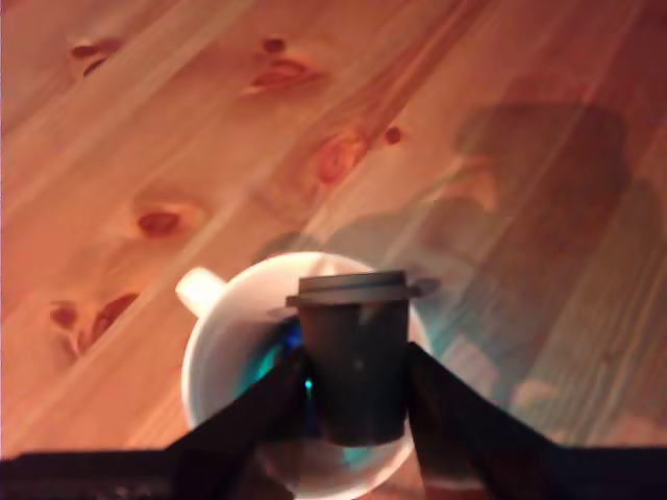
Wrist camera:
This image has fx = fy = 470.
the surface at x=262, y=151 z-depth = 28.9 cm.
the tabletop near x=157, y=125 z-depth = 29.7 cm.
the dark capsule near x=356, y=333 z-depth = 10.9 cm.
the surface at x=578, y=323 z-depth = 24.4 cm.
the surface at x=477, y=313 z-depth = 24.6 cm.
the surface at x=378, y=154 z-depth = 28.8 cm.
